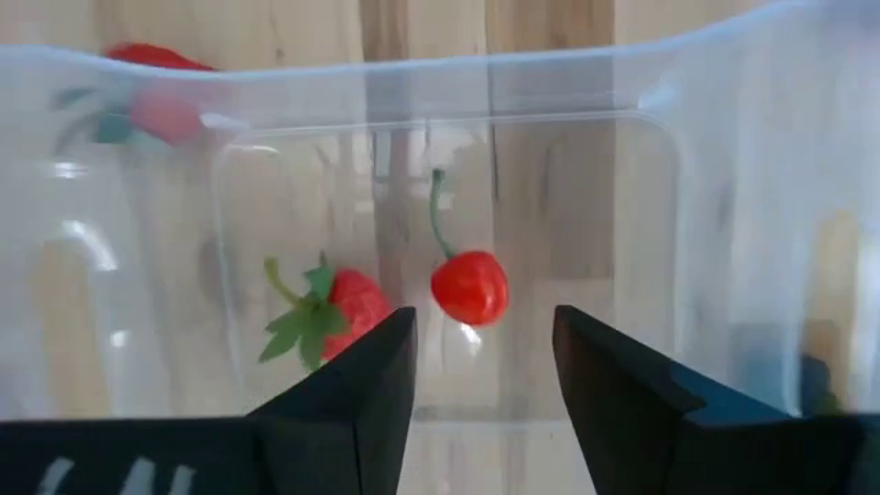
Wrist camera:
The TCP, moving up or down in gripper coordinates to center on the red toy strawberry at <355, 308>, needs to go 0.024 m down.
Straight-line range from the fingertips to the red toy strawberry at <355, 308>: 0.073 m.
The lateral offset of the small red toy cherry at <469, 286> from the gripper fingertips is 0.004 m left.
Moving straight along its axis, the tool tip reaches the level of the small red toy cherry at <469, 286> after 0.047 m.
